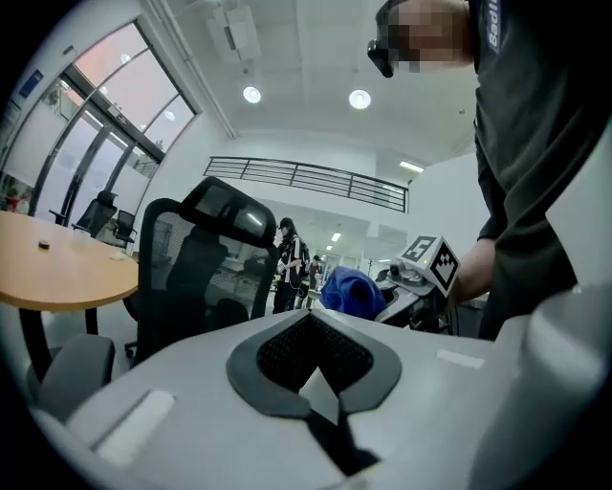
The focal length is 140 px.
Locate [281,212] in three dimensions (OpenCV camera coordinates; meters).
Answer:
(-0.705, -0.810, 4.090)

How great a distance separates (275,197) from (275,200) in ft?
0.27

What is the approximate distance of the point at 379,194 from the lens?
3.49 m

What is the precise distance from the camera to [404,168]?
3.75m

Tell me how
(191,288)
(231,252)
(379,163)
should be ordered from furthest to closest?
1. (379,163)
2. (231,252)
3. (191,288)

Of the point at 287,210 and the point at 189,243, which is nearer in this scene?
the point at 189,243

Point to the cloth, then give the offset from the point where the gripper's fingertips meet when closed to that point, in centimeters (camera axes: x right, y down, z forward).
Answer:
(352, 290), offset (4.4, 0.3, 4.4)

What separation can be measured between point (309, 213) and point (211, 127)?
4.17 meters

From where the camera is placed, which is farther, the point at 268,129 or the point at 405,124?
the point at 268,129

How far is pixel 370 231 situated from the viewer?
10.444 feet

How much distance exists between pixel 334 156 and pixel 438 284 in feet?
14.47

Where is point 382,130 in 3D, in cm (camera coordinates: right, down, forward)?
(213.7, -307.2, 315.7)

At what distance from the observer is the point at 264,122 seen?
379.9cm

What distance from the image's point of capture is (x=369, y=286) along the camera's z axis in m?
0.15

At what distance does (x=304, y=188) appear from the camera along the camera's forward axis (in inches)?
139.37

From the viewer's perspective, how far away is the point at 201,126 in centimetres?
300.6

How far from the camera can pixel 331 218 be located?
3.69m

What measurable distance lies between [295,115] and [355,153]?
6.911 ft
